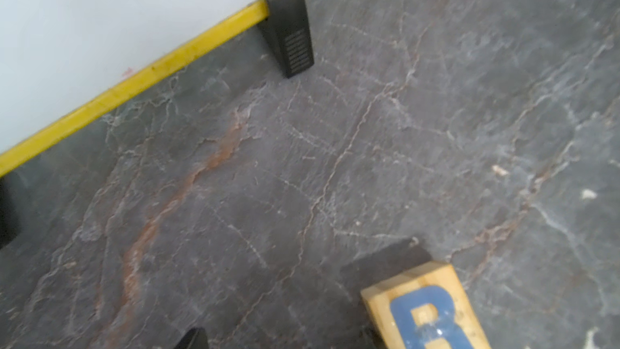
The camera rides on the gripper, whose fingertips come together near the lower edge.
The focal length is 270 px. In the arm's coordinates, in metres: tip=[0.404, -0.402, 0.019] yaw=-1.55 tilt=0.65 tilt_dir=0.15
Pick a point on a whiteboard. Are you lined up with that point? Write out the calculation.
Whiteboard: at (15, 34)
Spot straight below the gripper: (280, 339)
Offset right in the image ≈ -0.070 m
Offset up in the image ≈ 0.087 m
Image right, in the arm's axes = (cos(yaw), sin(yaw)) = (cos(-1.55), sin(-1.55)) = (0.021, -1.000)
Image up, in the arm's axes = (-sin(yaw), cos(yaw)) = (1.000, 0.021)
Move = offset right × image right + offset up × image up = -0.070 × (0.021, -1.000) + 0.087 × (1.000, 0.021) = (0.086, 0.072) m
New position = tip + move = (0.404, -0.402) + (0.086, 0.072) = (0.490, -0.330) m
Distance to move = √(0.086² + 0.072²) = 0.112 m
Lined up (within 0.02 m)? 0.112 ≥ 0.02, so no
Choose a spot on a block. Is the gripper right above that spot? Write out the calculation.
Block: at (419, 309)
Spot straight below the gripper: (280, 339)
Offset right in the image ≈ 0.047 m
Offset up in the image ≈ 0.013 m
Image right, in the arm's axes = (cos(yaw), sin(yaw)) = (cos(-1.55), sin(-1.55)) = (0.021, -1.000)
Image up, in the arm's axes = (-sin(yaw), cos(yaw)) = (1.000, 0.021)
Move = offset right × image right + offset up × image up = 0.047 × (0.021, -1.000) + 0.013 × (1.000, 0.021) = (0.014, -0.047) m
New position = tip + move = (0.404, -0.402) + (0.014, -0.047) = (0.418, -0.449) m
Distance to move = √(0.014² + (-0.047)²) = 0.049 m
Lined up (within 0.02 m)? 0.049 ≥ 0.02, so no
